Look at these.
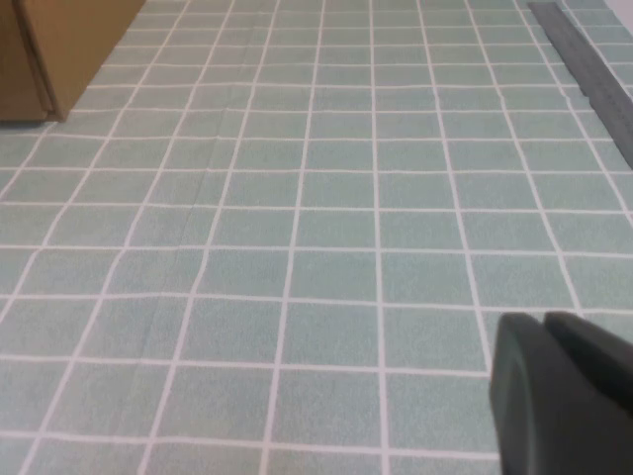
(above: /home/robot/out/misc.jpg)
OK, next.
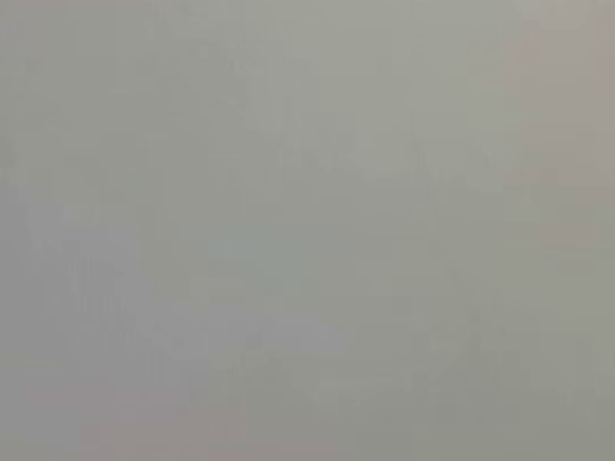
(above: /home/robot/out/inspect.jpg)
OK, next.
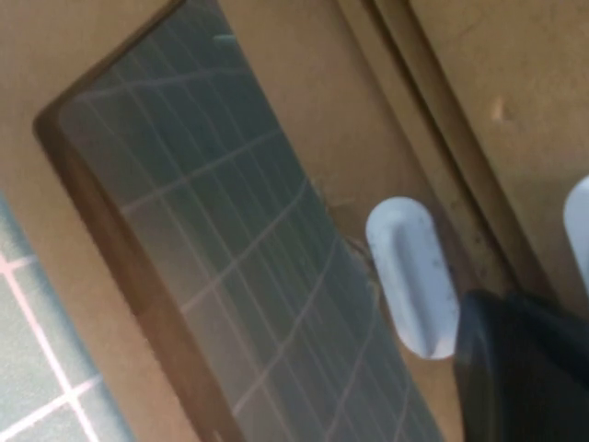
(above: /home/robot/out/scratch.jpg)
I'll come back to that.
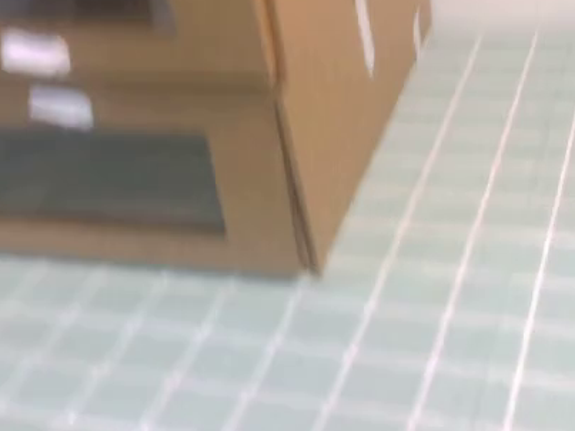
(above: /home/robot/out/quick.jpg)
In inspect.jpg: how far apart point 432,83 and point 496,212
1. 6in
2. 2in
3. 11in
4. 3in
4
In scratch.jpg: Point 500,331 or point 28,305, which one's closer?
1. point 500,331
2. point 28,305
1
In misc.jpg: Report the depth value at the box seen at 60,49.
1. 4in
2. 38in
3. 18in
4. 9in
3
